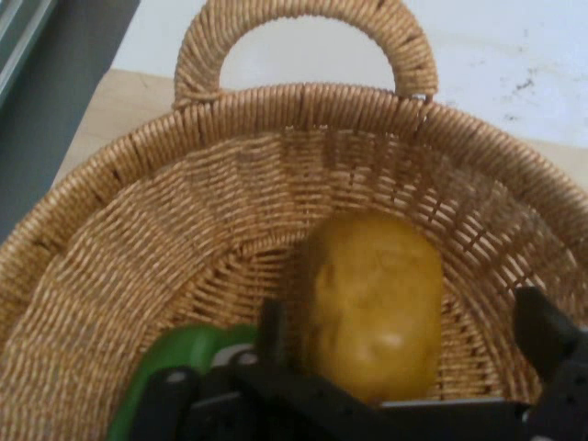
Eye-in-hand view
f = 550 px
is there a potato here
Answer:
yes
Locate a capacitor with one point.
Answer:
I don't see the capacitor anywhere in the frame.
